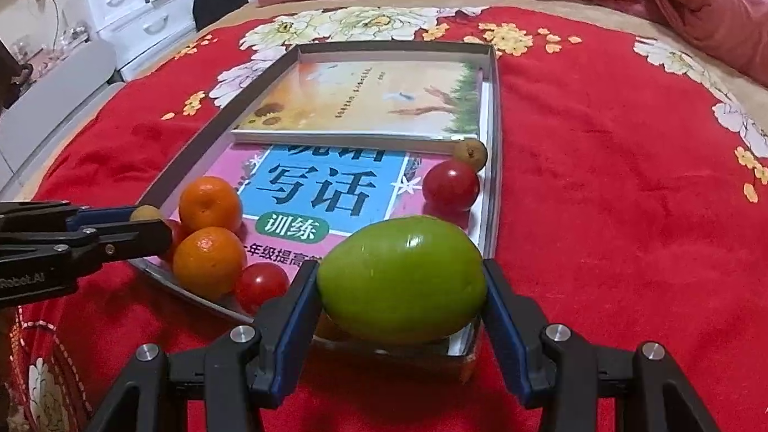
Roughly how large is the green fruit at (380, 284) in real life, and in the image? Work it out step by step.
True size ≈ 5.2 cm
Opposite edges: (320, 293), (482, 270)
Size in the image = sqrt((482 - 320)^2 + (293 - 270)^2) = 164 px
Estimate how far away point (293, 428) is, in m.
0.12
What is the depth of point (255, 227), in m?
0.20
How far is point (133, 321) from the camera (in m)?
0.15
